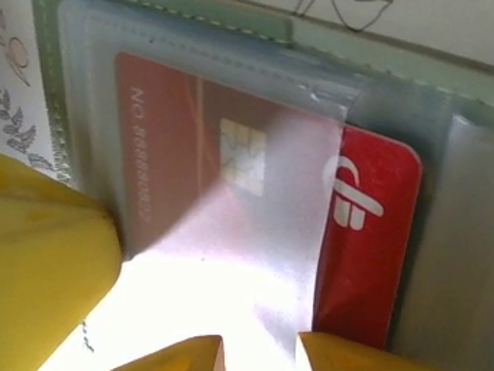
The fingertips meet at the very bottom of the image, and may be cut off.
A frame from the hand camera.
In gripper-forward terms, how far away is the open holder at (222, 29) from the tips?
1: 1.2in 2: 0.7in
2
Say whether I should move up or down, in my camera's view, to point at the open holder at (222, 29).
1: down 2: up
2
